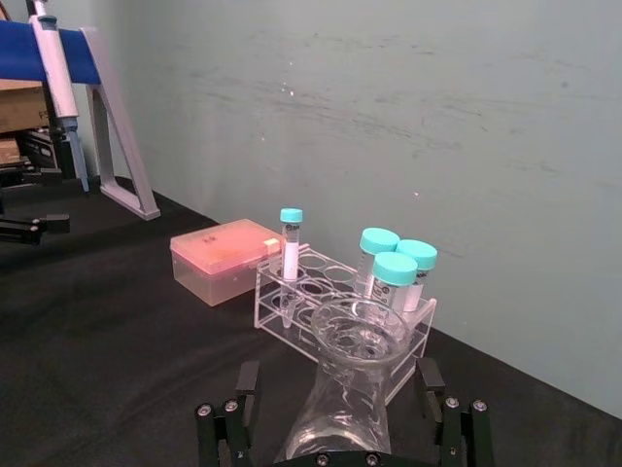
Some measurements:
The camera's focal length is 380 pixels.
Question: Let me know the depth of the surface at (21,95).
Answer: Depth: 1519 millimetres.

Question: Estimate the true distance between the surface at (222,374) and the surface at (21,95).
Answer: It's about 1737 millimetres.

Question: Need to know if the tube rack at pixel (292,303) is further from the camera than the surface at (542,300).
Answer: no

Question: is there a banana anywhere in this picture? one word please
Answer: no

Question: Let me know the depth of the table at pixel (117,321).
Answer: The camera is 387 millimetres from the table at pixel (117,321).

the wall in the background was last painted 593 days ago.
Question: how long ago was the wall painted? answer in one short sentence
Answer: the wall was last painted 593 days ago.

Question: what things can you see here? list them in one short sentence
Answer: there's a clear flask, a clear rack holding tubes with teal caps, a box with a pink lid, and a pipette on a stand.

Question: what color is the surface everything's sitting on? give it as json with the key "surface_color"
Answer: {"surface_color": "black"}

